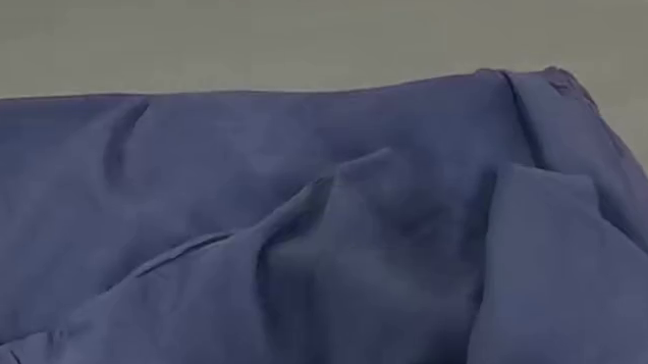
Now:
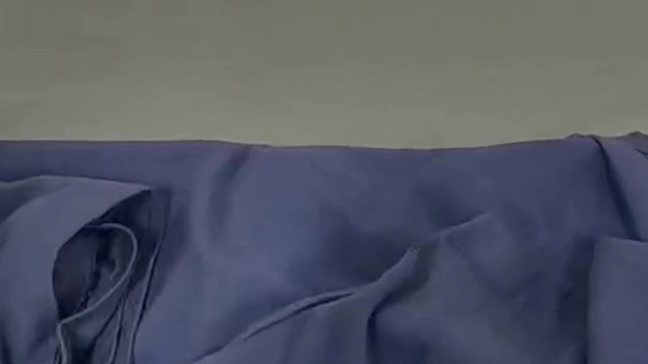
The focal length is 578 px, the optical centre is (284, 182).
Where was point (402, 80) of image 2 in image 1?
[312, 27]
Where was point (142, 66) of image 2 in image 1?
[53, 25]
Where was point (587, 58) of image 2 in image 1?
[505, 3]
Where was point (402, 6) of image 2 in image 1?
out of view
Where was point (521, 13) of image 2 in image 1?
out of view
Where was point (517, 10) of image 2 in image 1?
out of view
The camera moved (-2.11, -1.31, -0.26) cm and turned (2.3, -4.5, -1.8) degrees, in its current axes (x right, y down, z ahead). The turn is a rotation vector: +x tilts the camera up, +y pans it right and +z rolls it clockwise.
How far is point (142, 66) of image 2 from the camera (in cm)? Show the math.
In image 1: (53, 25)
Lens distortion: too large to triangulate
Depth: about 29.6 cm
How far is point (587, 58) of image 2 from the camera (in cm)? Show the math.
In image 1: (505, 3)
Lens distortion: too large to triangulate
Depth: about 28.5 cm
